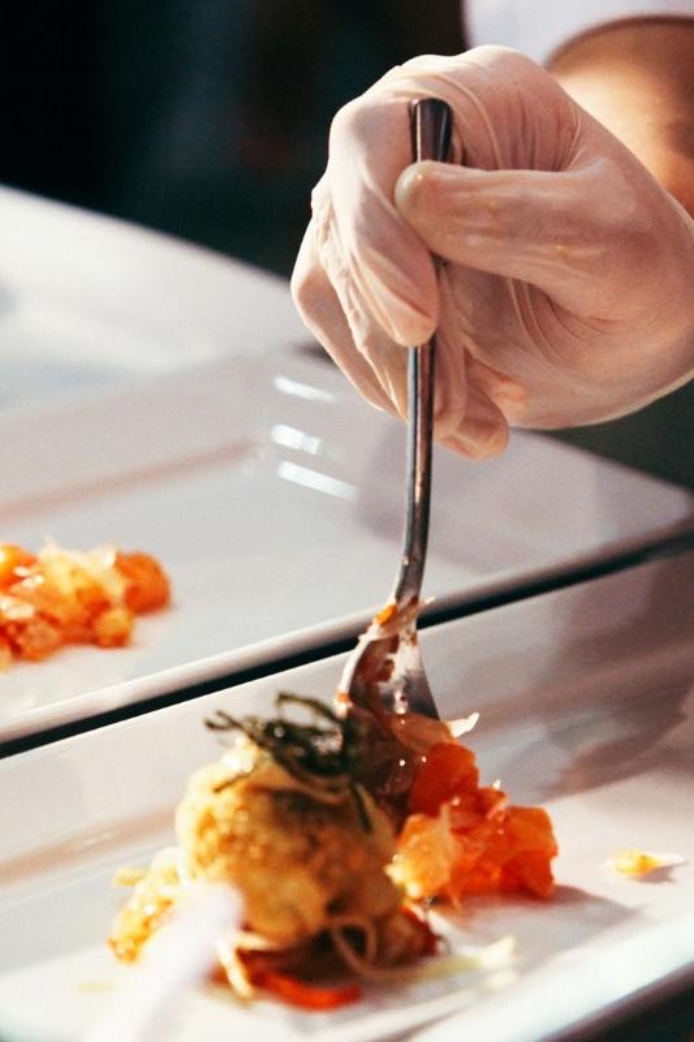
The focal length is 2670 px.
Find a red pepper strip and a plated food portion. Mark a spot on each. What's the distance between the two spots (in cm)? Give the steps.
Red pepper strip: pixel (306, 991), depth ≈ 57.1 cm
Plated food portion: pixel (336, 849), depth ≈ 58.5 cm
Gap across the image ≈ 2.9 cm
Depth gap = 58.5 − 57.1 = 1.4 cm
Total distance = √(gap across the image² + depth gap²) = √(2.9² + 1.4²) = 3.2 cm
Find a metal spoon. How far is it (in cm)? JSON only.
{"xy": [395, 624], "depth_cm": 67.1}
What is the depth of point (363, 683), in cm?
66.4
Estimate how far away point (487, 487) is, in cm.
88.6
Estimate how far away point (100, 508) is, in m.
0.883
